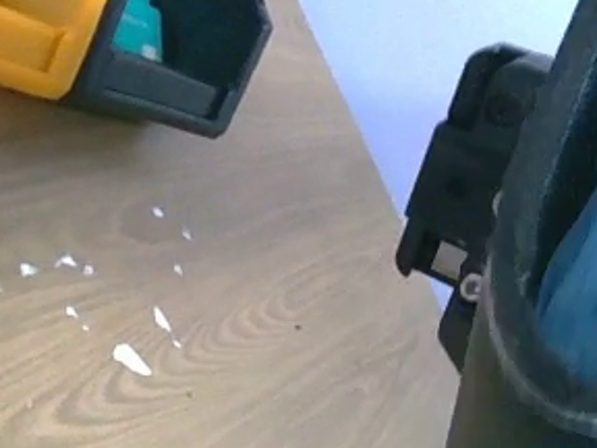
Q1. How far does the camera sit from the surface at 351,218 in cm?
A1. 63 centimetres.

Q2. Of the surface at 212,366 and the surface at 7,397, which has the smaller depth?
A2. The surface at 7,397.

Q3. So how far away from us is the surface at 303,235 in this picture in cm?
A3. 55 centimetres.

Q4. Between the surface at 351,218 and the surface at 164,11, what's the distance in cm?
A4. 24 centimetres.

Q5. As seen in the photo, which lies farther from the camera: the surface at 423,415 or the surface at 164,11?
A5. The surface at 423,415.

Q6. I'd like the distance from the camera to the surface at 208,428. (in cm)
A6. 38 centimetres.

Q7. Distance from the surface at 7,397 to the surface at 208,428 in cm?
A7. 12 centimetres.

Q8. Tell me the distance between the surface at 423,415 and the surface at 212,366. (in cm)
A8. 25 centimetres.

